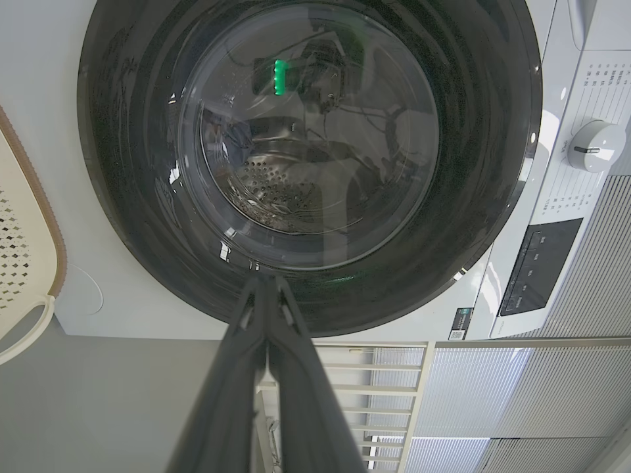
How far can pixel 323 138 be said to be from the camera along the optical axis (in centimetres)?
35.2

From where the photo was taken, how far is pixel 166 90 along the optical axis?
292mm

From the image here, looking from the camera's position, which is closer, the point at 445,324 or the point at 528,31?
the point at 528,31

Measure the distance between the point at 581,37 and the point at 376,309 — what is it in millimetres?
326

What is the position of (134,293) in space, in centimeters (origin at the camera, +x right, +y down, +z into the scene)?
(-26.5, 8.6, 43.7)

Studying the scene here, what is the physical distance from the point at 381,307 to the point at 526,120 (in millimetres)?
237

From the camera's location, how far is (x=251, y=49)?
1.002 ft

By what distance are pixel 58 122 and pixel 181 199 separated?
161 millimetres

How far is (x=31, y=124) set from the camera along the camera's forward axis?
0.313 m

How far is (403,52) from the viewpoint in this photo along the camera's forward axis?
0.999ft

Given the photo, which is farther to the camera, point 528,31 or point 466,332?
point 466,332

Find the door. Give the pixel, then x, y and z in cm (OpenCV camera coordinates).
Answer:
[131,164], at (-19.1, -7.5, 30.8)

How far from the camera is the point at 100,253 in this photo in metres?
0.401

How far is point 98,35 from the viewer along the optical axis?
24.9 centimetres

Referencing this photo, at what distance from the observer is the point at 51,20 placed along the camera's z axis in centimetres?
26.5

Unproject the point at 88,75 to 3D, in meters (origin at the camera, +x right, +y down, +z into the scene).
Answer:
(-0.210, -0.150, 0.263)

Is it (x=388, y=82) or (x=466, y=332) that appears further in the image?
(x=466, y=332)

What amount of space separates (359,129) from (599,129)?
230 mm
